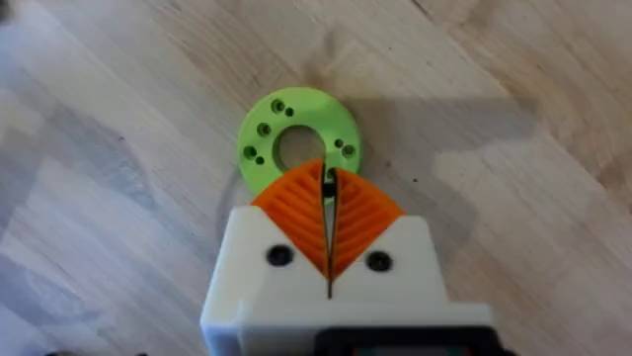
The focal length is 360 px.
Query: Estimate how far the surface at 597,76 lies from the surface at 563,101 in the physical scene. Round it.
Result: They're about 3 centimeters apart.
Query: please estimate depth for the surface at 216,200
Round it.
Result: About 28 centimeters from the camera.
Query: camera to the surface at 597,76 distance pls
Round it.
Result: Close to 25 centimeters.
Query: the camera and the surface at 599,141 less than 20 centimeters apart?
Result: No.
Query: What distance separates the surface at 371,111 from the camera? Round it.
Result: Depth: 26 centimeters.
Query: From the surface at 342,102, how far is the surface at 216,200? Round it.
Result: Around 12 centimeters.
Query: For the log: distance between the surface at 162,147 and the surface at 371,111? Round it.
Result: Around 16 centimeters, point to point.
